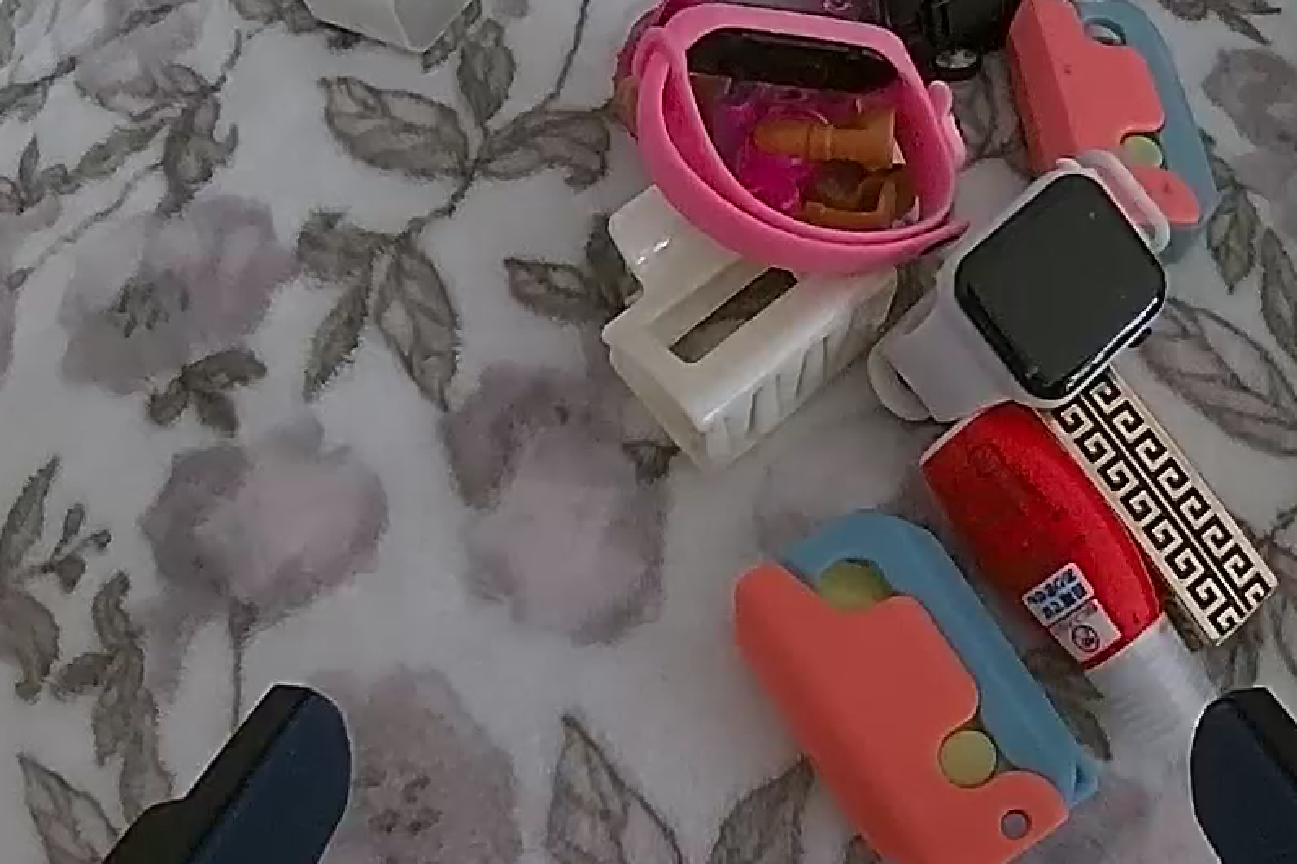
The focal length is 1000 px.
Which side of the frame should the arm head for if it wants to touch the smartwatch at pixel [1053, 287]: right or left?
right
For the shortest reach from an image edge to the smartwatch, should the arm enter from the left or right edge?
right
